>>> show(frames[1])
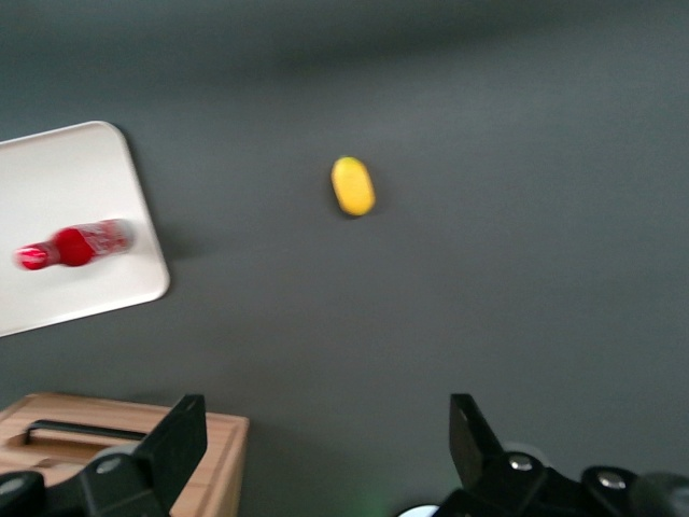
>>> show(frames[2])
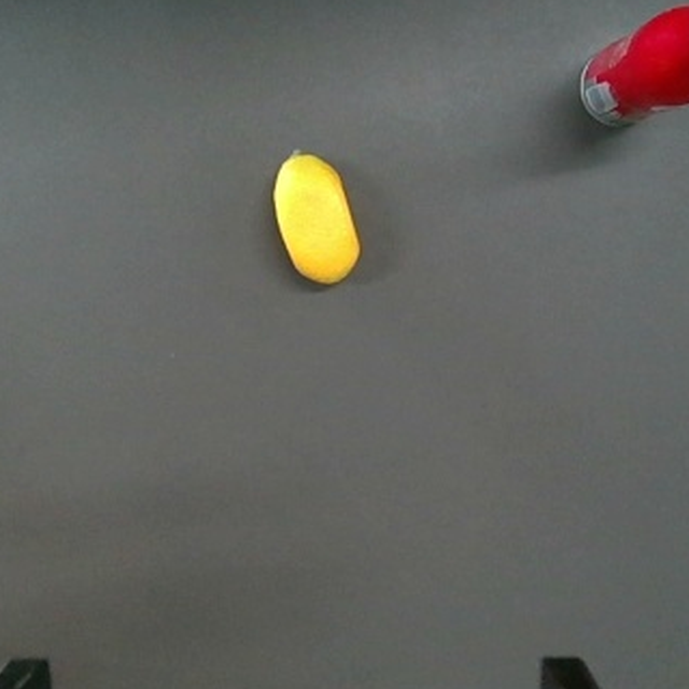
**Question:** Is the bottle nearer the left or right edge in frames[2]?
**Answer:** Right

